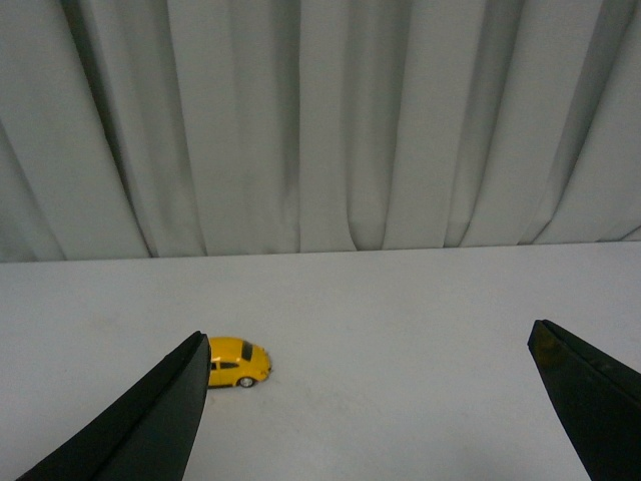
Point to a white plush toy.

I can't see the white plush toy here.

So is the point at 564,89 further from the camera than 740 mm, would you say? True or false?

false

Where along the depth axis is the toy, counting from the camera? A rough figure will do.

about 374 mm

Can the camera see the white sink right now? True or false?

false

